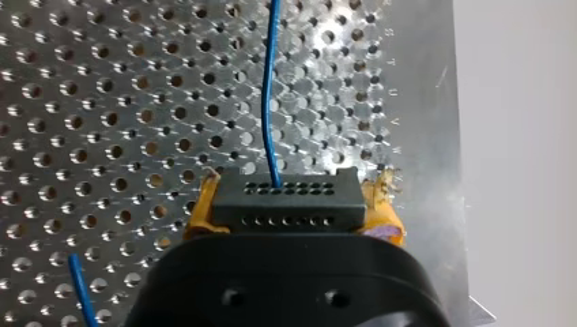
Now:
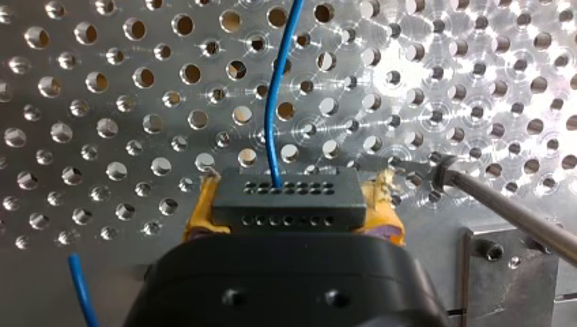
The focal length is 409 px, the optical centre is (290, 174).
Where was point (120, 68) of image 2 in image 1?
[47, 285]
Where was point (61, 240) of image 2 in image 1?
out of view
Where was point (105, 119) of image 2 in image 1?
[34, 321]
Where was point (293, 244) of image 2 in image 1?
on the gripper
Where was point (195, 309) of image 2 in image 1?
on the gripper
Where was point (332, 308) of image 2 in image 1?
on the gripper
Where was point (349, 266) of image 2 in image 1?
on the gripper
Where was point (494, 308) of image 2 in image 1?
out of view
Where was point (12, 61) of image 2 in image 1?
out of view
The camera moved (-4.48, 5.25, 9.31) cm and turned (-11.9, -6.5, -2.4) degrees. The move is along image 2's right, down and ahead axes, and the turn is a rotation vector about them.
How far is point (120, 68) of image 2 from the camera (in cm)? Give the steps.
In image 1: (47, 285)
Lens distortion: small
Corrected for the turn = (47, 285) rotated by (11.9, 6.5, 2.4) degrees = (110, 185)
Shift in y = 185 − 68 = 117 px
Pixels from centre = 185 − 174 = 11 px
Depth = (focal length × move down − pixels from centre × move ahead) ÷ shift = (409 × 5.25 − 11 × 9.31) ÷ 117 = (2147.25 − 102.41) ÷ 117 = 2044.84 ÷ 117 = 17.5 cm
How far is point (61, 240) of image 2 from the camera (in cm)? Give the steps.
In image 1: out of view, so can't triangulate
Depth by eye ≈ 19.7 cm
